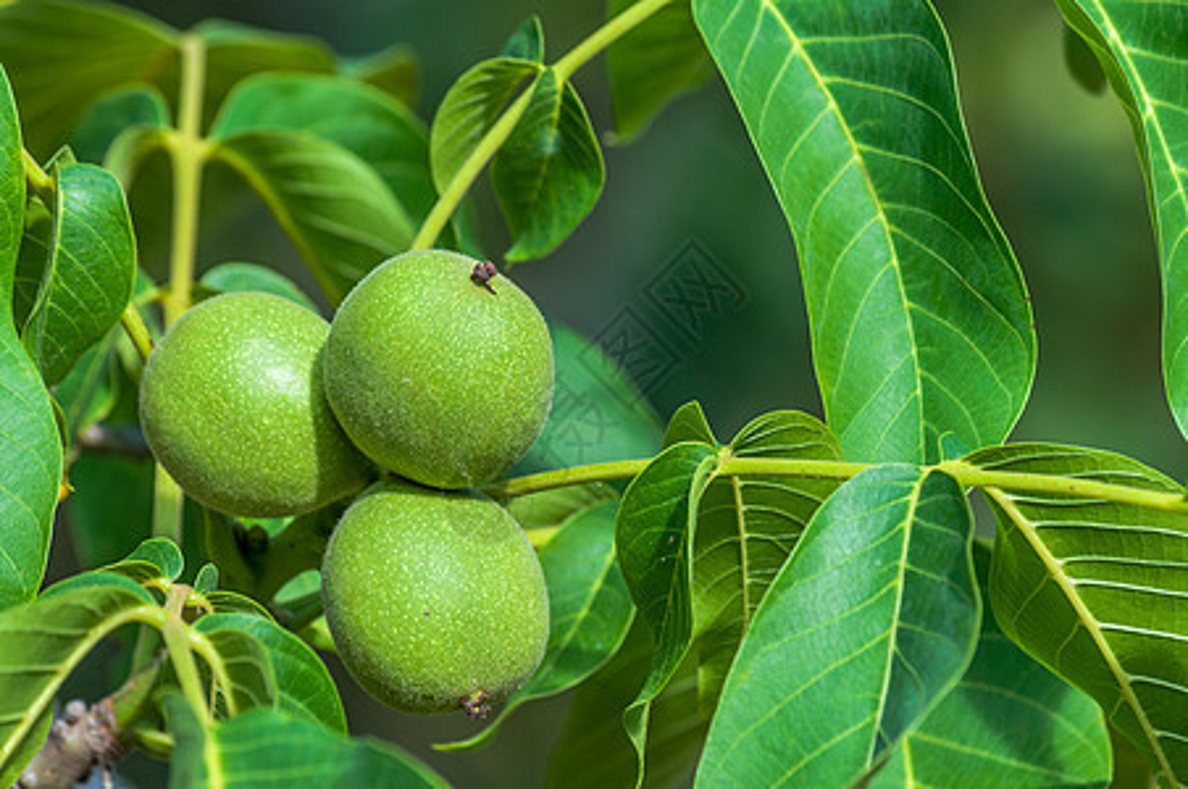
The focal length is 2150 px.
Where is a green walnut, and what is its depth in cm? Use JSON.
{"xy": [440, 369], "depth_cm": 39.3}
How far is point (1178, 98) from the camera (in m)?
0.404
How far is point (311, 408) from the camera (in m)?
0.409
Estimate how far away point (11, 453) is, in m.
0.365
